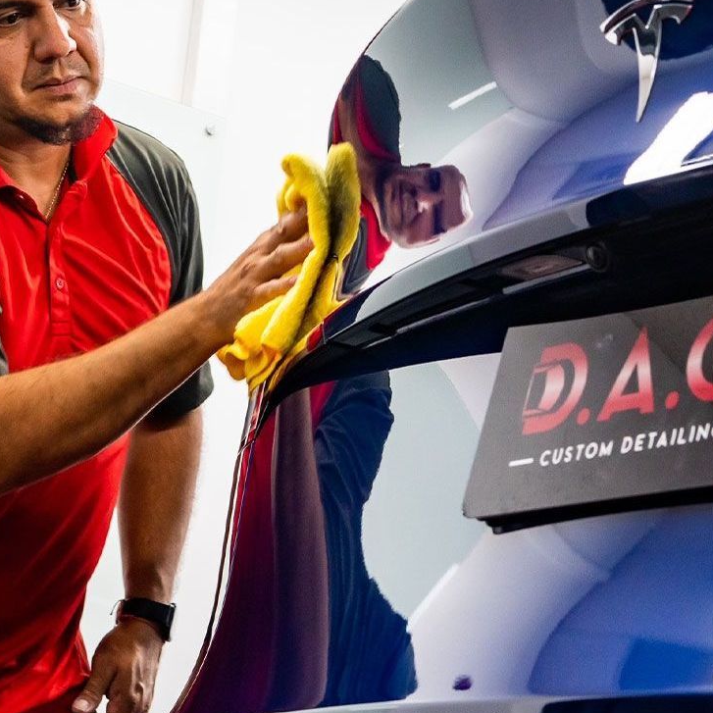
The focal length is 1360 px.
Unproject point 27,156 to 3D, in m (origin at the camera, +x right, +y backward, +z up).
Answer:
(-0.38, -1.58, 0.23)

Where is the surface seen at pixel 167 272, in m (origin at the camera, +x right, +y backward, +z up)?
(-0.22, -1.61, 0.10)

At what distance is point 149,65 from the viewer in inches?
115

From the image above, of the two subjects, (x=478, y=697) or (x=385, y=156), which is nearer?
(x=478, y=697)

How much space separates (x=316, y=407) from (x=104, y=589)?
1867 mm

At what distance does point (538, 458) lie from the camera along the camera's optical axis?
726 mm

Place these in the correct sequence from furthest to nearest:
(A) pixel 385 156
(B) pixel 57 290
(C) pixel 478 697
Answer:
1. (B) pixel 57 290
2. (A) pixel 385 156
3. (C) pixel 478 697

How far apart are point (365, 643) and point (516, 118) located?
1.04 feet

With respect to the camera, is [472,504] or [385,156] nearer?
[472,504]

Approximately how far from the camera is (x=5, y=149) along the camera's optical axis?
62.1 inches

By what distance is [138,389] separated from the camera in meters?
1.21

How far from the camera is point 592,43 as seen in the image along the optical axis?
29.5 inches

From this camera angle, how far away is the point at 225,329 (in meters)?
1.13

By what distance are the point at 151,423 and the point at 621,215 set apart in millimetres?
1038

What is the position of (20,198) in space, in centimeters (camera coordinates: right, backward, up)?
(-37, -151, 17)

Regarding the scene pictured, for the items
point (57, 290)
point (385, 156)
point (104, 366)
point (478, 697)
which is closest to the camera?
point (478, 697)

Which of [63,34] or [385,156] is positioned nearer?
[385,156]

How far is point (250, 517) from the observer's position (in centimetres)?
95

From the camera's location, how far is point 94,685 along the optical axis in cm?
153

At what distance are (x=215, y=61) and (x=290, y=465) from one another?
2.19 metres

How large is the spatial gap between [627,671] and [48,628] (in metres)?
1.02

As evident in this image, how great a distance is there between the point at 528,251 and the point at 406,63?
0.70 ft

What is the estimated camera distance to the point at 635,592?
0.64 m
